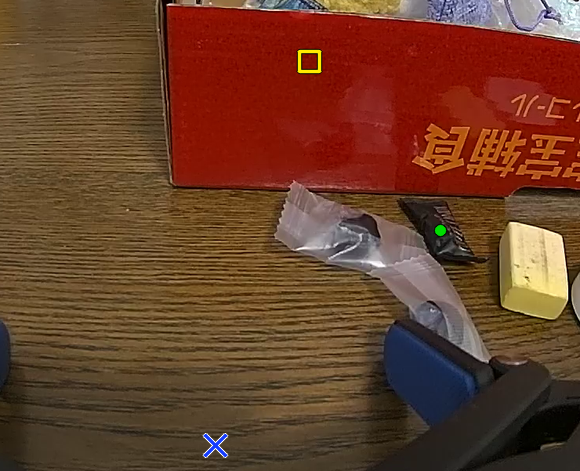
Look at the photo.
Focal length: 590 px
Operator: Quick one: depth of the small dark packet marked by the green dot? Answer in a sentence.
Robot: The small dark packet marked by the green dot sits about 19.9 centimetres away.
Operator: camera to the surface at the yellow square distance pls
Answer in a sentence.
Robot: That's 17.3 centimetres.
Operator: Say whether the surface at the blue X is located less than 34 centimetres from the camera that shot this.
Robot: yes
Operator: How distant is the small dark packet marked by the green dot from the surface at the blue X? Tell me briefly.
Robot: Straight line: 10.6 centimetres.
